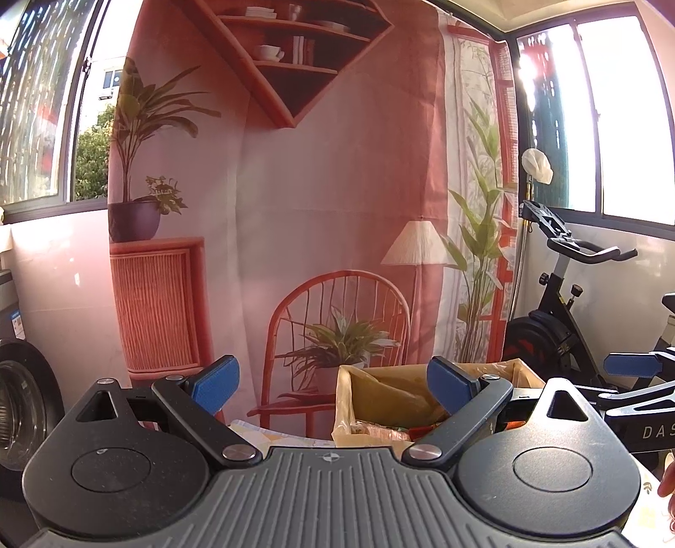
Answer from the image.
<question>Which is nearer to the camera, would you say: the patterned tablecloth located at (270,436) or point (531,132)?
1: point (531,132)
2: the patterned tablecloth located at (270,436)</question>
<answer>2</answer>
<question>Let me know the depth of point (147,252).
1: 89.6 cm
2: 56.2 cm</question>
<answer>2</answer>
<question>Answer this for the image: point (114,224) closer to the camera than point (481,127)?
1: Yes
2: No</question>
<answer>1</answer>
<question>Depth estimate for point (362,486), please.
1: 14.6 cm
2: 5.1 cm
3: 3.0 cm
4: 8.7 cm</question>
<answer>2</answer>
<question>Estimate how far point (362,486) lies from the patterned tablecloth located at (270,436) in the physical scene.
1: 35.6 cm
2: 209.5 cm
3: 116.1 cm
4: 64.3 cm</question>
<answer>4</answer>
